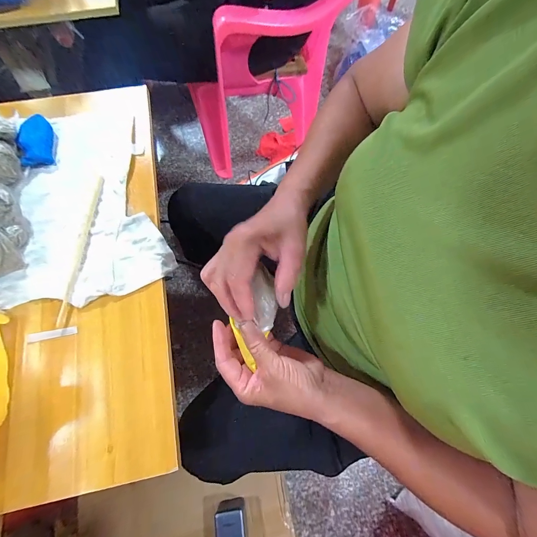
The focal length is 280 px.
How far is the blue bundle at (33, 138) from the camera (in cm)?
44.4
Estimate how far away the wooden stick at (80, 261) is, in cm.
39.8
